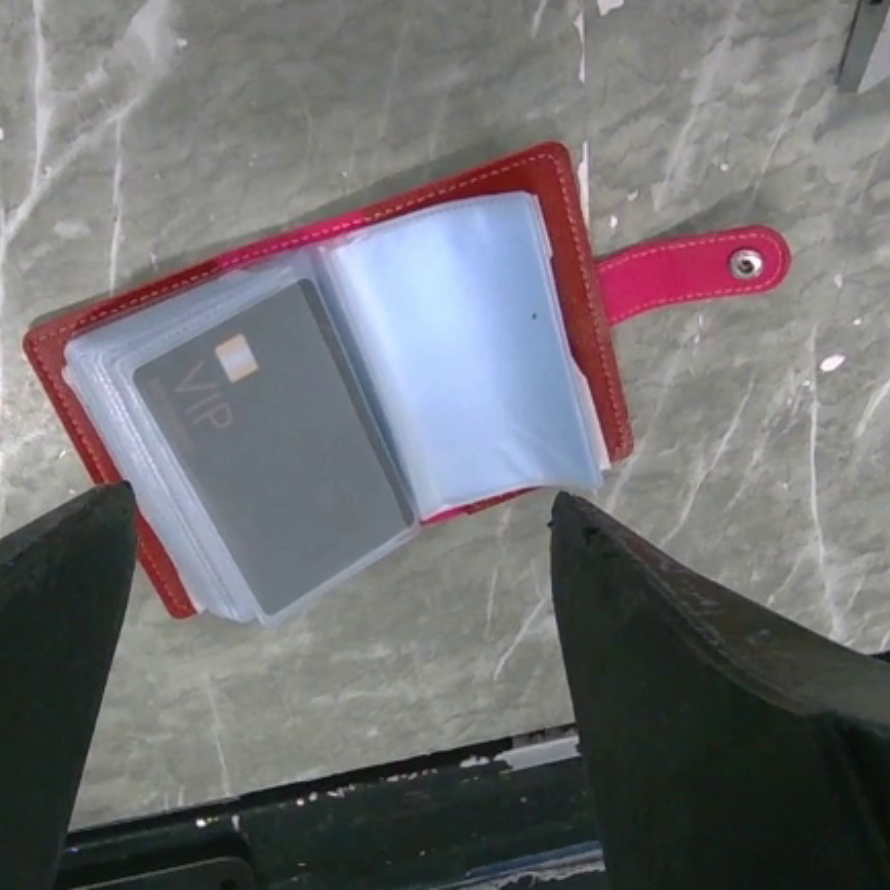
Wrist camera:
the black VIP card aperture needed: 0.053 metres
the black VIP card depth estimate: 0.237 metres
Distance (the black VIP card at [249, 392], the card holder at [733, 263]): 0.145 metres
